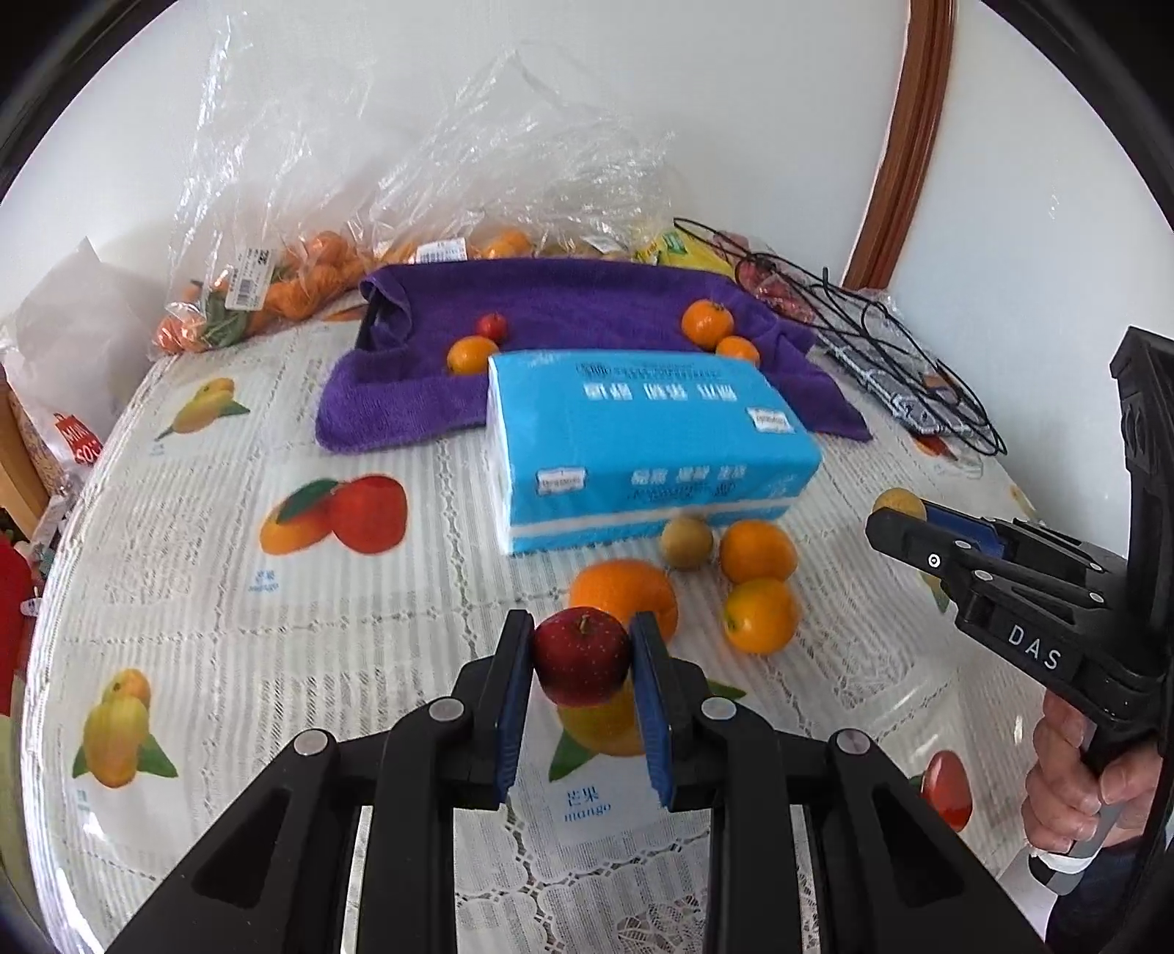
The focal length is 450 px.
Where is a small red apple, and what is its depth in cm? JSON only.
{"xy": [582, 655], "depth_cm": 9.7}
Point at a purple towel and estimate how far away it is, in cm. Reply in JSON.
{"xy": [588, 309], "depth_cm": 36.9}
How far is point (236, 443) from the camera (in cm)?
22.3
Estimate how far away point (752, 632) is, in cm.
17.1
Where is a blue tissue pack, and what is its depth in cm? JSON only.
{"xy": [646, 441], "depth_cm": 17.8}
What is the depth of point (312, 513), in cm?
20.0
